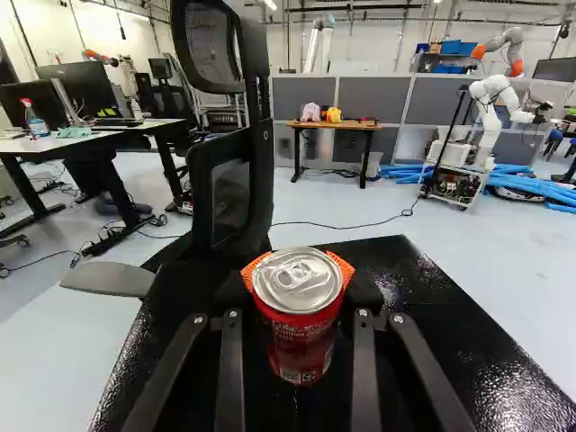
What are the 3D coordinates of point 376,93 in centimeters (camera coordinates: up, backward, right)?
(151.2, -244.3, 91.4)

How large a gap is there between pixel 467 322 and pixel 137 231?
2315mm

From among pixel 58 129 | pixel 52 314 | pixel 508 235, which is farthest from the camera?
pixel 508 235

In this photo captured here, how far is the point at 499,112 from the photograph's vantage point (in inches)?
96.71

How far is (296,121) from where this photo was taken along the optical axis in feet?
8.346

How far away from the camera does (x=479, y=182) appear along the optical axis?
2.090 m

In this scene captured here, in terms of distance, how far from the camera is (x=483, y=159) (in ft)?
6.836

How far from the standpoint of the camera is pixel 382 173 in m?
2.956

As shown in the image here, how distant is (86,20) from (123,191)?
7.131m

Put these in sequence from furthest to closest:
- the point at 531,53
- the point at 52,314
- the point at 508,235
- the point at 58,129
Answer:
the point at 531,53
the point at 508,235
the point at 58,129
the point at 52,314

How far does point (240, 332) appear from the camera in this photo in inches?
4.57

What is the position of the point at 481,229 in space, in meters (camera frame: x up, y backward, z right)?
(-0.038, -1.940, 1.688)

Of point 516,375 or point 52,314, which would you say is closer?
point 516,375

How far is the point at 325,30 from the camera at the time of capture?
98.15 inches

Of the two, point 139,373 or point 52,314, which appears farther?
point 52,314

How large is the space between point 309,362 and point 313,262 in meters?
0.073

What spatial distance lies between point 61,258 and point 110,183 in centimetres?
67.2

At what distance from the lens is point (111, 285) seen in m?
0.541

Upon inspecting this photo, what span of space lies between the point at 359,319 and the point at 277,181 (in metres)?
2.936

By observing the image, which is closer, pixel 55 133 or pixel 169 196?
pixel 55 133

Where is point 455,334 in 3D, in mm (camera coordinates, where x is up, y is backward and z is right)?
(-135, -265, 198)

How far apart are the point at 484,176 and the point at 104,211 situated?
144.49 inches

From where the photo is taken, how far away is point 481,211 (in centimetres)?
222.4
